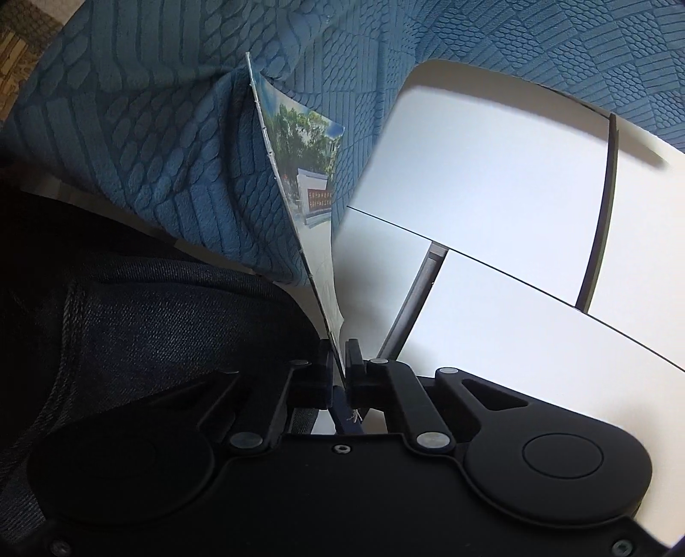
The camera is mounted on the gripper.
What's the camera's distance to the point at (537,250)? Report lengths in centimeters. No need to be exact. ~40 cm.
depth from camera for the point at (544,155)
Report lengths in centimeters. No need to be exact. ~41 cm.
Give the depth of the point at (237,382) relative to the camera. Report lengths in centimeters. No need to be exact. ~9 cm.
For this image, determine the depth of the point at (536,392). Report lengths in centimeters. No need to be exact. ~36 cm.
Tell which is farther away: the point at (609,345) or the point at (242,46). The point at (609,345).
I want to know how far the point at (520,192) is from the camera. Report lengths in centimeters. No need to be exact. ~41 cm.
